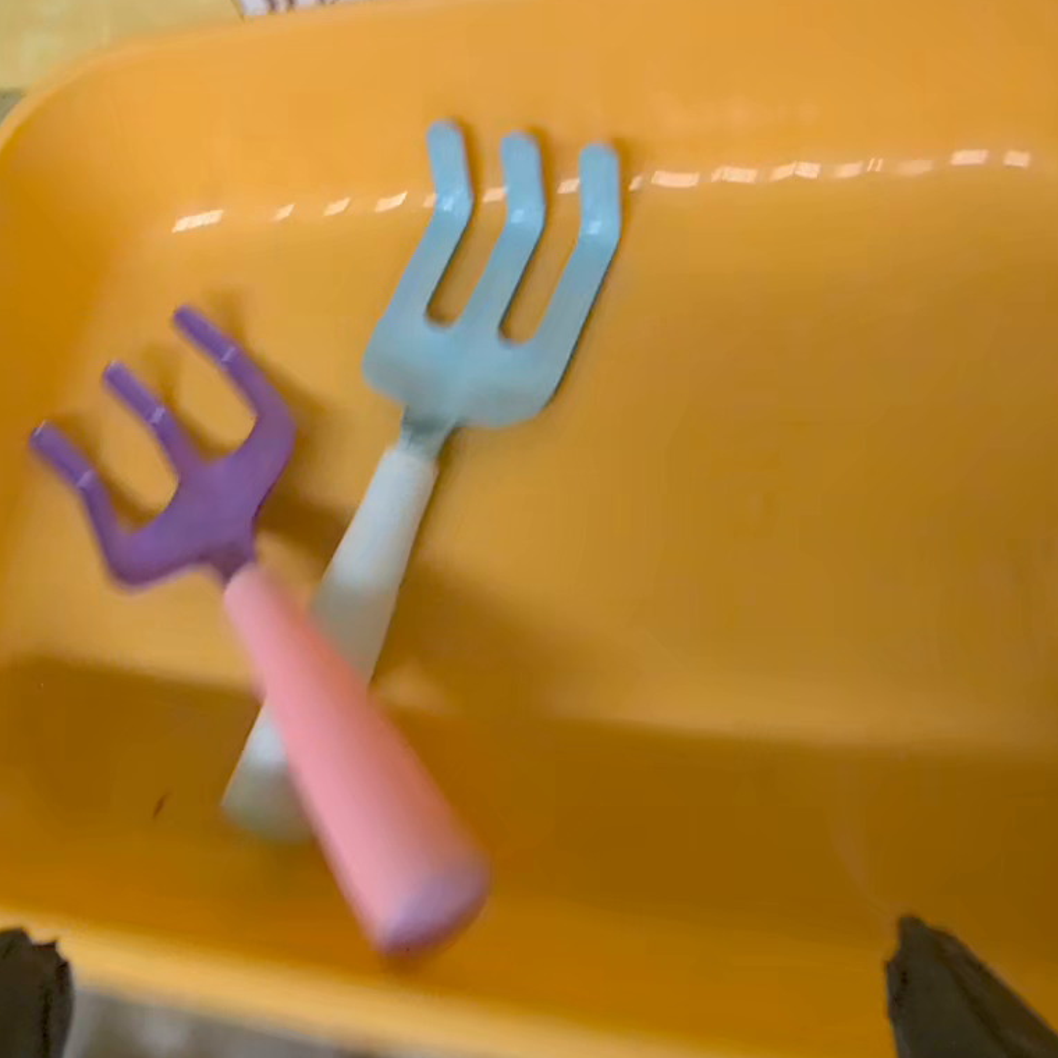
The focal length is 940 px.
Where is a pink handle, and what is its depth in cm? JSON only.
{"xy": [408, 865], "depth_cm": 18.0}
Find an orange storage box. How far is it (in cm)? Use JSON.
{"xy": [955, 586], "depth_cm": 23.2}
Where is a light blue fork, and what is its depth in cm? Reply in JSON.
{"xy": [464, 377], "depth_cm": 28.6}
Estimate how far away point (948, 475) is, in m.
0.24
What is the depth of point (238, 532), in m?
0.27
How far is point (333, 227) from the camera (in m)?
0.34
